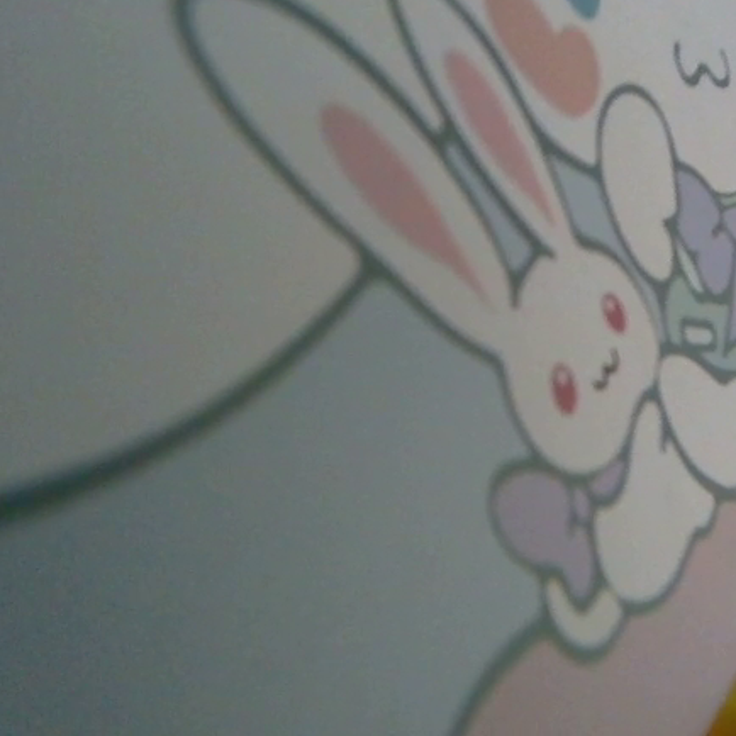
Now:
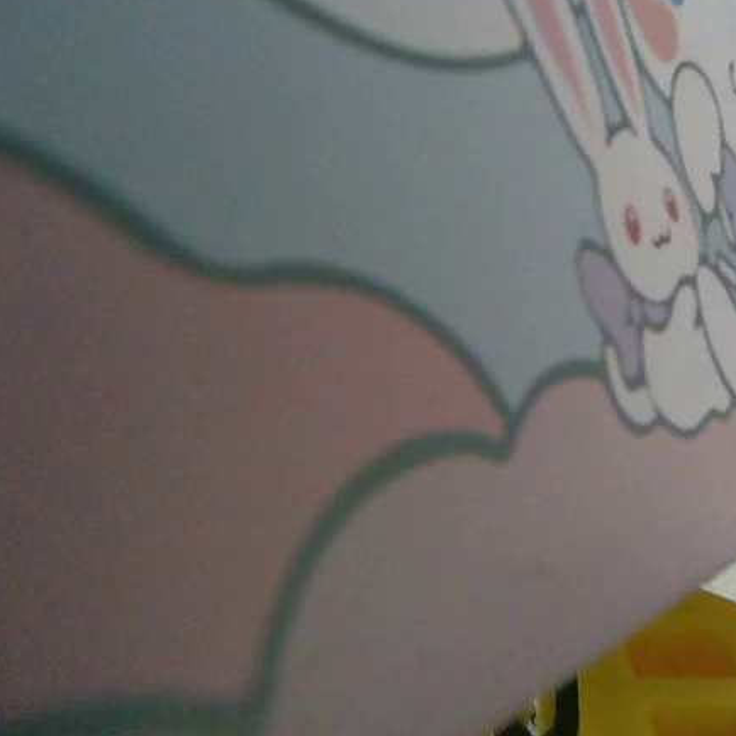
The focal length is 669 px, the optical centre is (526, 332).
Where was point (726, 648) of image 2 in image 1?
on the gripper
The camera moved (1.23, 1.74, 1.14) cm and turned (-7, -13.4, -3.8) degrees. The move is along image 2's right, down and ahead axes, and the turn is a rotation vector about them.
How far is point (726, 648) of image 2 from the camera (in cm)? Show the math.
Match in image 1: it moves with the camera, so can't triangulate
Estimated depth ≈ 6.5 cm
